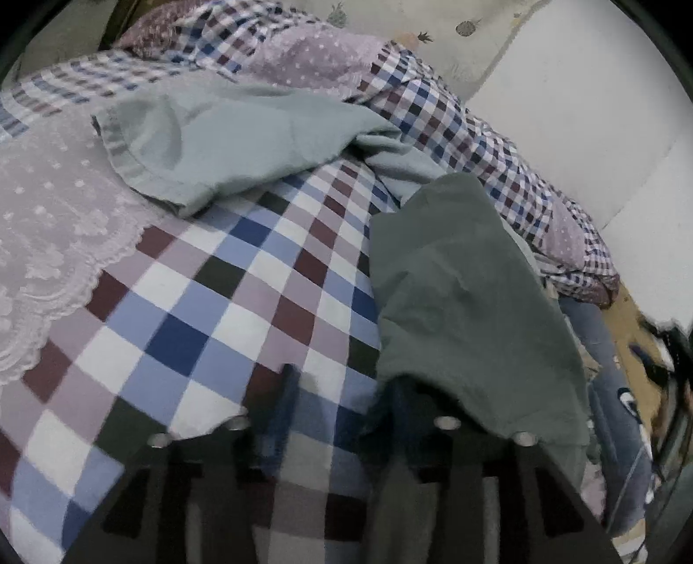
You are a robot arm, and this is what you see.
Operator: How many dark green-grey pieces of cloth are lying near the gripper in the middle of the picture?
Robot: There is one.
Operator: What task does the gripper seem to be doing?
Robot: Handling or folding clothes on a bed
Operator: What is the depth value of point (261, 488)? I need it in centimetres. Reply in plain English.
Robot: Point (261, 488) is at a depth of 7.6 cm.
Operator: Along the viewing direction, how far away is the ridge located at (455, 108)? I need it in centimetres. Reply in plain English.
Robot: The distance between the lens and the ridge located at (455, 108) is 48.0 cm.
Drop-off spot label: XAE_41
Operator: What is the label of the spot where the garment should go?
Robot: XAE_41
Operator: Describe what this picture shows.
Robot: A dark gripper reaches over a checked cloth with lace trim, where a pale blue-grey garment with a dark green-grey part lies spread out near a white wall.
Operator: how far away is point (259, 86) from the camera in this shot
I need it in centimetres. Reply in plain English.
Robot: The distance between the lens and point (259, 86) is 35.6 cm.
